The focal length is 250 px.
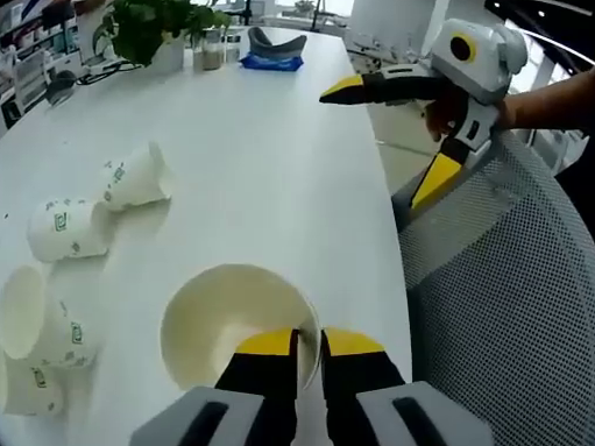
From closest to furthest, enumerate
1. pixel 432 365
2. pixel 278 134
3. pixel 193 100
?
pixel 432 365, pixel 278 134, pixel 193 100

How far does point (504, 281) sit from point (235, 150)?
1.186 feet

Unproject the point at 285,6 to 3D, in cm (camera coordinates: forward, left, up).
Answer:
(307.4, 24.5, 373.3)

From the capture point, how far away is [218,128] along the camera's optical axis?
1.214ft

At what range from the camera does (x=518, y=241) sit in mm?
160

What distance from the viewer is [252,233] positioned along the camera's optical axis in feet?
0.823

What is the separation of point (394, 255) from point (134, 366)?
278 millimetres

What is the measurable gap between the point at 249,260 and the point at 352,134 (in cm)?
29.3

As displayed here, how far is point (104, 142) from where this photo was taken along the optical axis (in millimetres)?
324

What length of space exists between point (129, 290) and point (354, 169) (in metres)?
0.316

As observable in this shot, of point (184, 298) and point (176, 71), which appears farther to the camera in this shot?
point (176, 71)

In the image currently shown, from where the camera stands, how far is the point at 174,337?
0.107 metres

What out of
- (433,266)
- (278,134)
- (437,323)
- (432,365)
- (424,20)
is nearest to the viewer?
(432,365)

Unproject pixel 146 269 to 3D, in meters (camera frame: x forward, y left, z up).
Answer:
(0.207, 0.148, -0.046)

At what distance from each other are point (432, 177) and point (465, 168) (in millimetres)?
36

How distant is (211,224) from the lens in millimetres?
252

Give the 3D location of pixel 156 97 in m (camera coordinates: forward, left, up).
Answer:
(0.442, 0.322, 0.279)

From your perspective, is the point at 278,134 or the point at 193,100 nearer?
the point at 278,134

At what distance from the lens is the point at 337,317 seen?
0.206 m

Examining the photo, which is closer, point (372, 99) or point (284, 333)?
point (284, 333)

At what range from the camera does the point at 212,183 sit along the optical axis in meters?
0.290

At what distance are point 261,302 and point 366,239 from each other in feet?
0.559

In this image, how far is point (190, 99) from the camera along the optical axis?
0.438 m
